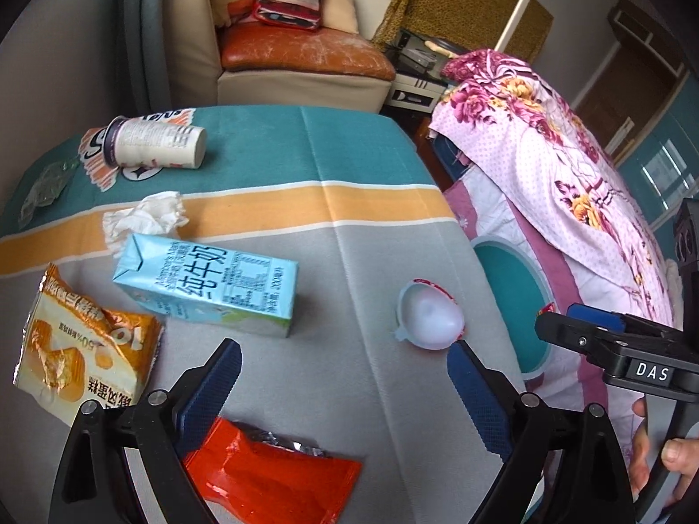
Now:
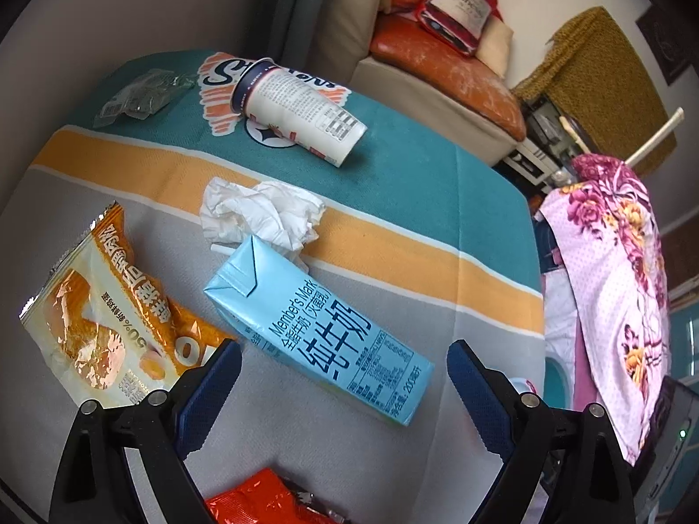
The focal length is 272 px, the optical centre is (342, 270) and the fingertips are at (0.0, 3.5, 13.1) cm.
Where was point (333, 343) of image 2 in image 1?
[200, 273]
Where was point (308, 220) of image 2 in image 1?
[176, 211]
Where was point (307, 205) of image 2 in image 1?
[170, 200]
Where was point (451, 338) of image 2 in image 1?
[339, 250]
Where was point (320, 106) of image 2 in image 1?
[162, 131]
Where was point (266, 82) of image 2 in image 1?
[121, 134]
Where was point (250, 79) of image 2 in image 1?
[110, 138]
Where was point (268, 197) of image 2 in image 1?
[145, 209]
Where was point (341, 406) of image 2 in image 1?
[250, 338]
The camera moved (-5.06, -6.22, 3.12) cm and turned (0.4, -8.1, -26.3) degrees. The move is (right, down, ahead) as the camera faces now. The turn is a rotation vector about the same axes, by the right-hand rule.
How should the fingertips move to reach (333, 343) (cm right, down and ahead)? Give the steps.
Match in image 1: (200, 273)
Lens distortion: noticeable, but triangulation still works here
With the camera's turn undone = (200, 273) rotated by (-0.4, 8.1, 26.3) degrees = (257, 223)
Disparity in y = 223 - 343 = -120 px
Pixels from centre = 223 - 270 = -47 px
Depth = (focal length * move down - pixels from centre * move ahead) / disparity = (272 * (-6.22) - (-47) * 3.12) / (-120) = (-1691.84 - (-146.64)) / (-120) = -1545.2 / (-120) = 12.9 cm
Right of the camera ~ -0.4 cm
Down from the camera ~ 3.6 cm
Offset = (right, down, depth) - fingertips = (-0.4, 3.6, 12.9) - (0.0, 3.5, 13.1) = (-0.4, 0.1, -0.2) cm
Between the fingers? yes
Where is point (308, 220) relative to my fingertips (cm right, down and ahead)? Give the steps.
Match in image 1: (176, 211)
Lens distortion: too large to triangulate
Depth ~ 16.6 cm
Right of the camera = (x - centre x) * depth / focal length = (308 - 342) * 16.6 / 272 = -2.1 cm
Down from the camera = (y - centre y) * depth / focal length = (220 - 270) * 16.6 / 272 = -3.1 cm
Offset = (right, down, depth) - fingertips = (-2.1, -3.1, 16.6) - (0.0, 3.5, 13.1) = (-2.1, -6.6, 3.5) cm
Between the fingers? no
